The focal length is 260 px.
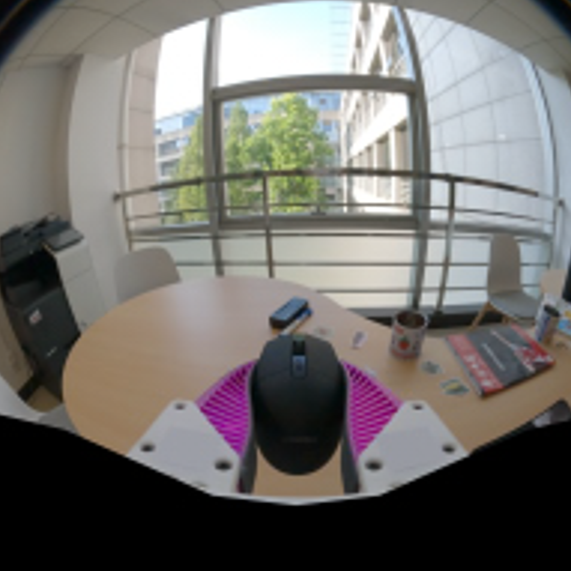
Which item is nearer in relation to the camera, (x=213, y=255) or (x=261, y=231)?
(x=261, y=231)

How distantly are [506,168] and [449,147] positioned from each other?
24.72 inches

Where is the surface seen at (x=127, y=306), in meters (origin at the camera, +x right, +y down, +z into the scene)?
(-0.559, 0.082, 0.799)

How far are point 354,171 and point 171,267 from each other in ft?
4.13

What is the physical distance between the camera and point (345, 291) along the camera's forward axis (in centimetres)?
191.5

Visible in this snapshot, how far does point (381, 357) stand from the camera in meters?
0.51

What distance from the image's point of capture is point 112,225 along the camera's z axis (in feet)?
6.11

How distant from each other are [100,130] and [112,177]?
0.47 meters

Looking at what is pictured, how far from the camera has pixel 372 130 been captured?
151.4 centimetres

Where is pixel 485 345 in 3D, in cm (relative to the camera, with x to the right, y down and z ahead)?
(46.7, 15.1, 46.7)

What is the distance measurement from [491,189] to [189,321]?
6.960 feet

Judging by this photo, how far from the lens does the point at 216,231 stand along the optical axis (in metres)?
1.93

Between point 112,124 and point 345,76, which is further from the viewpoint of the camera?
point 112,124

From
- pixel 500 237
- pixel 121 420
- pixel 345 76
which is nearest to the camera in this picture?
pixel 121 420

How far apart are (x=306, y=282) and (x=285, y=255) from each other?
0.831 feet

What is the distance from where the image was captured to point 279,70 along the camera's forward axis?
1.41 metres

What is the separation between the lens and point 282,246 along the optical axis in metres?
1.86

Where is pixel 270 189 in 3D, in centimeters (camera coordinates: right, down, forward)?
(-10.6, -65.3, 171.0)

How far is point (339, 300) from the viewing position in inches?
77.10

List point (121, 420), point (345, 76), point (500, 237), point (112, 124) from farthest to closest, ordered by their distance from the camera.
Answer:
point (112, 124) → point (345, 76) → point (500, 237) → point (121, 420)

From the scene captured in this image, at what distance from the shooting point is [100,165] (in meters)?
1.56

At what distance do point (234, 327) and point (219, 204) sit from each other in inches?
57.37

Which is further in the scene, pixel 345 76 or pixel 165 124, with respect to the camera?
pixel 165 124
